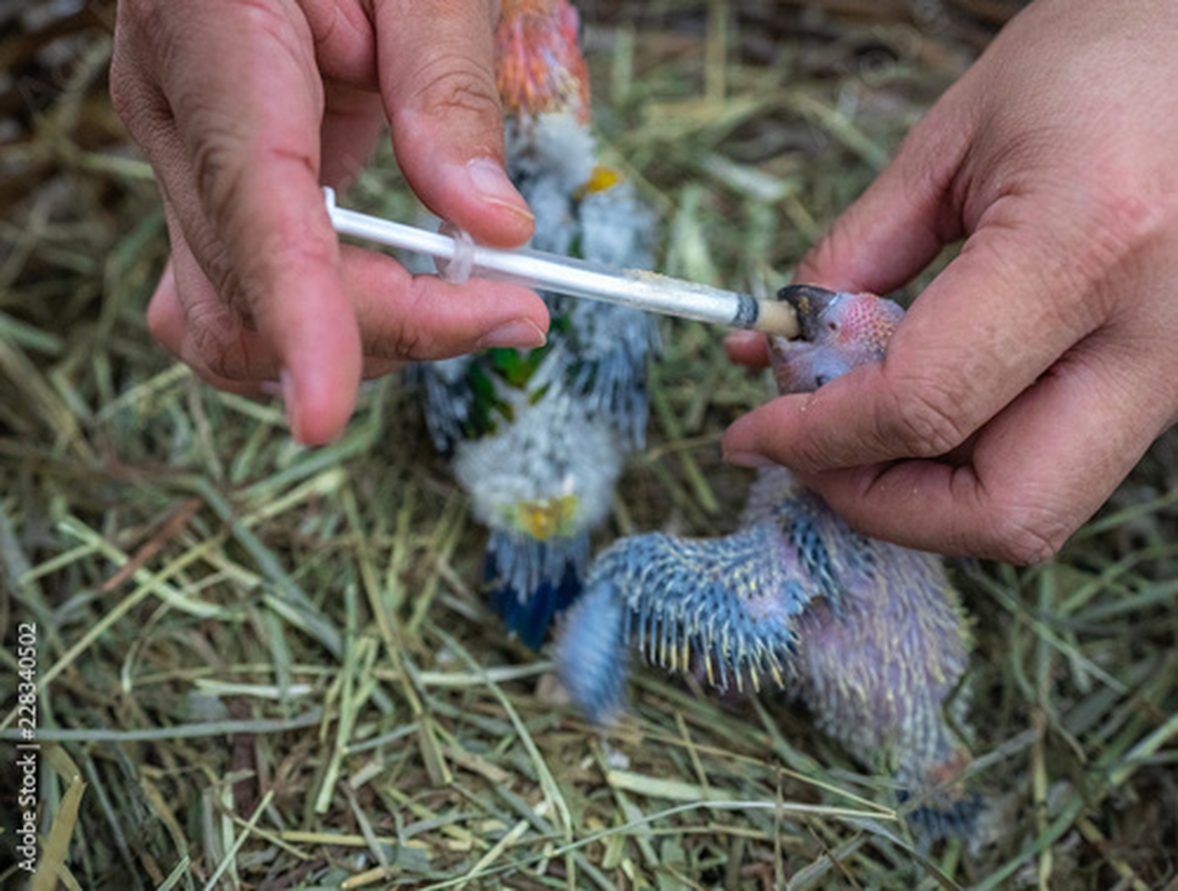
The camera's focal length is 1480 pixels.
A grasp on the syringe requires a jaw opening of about 0.7 cm.
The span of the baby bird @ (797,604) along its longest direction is 13.3 cm.
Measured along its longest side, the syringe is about 10.0 cm.
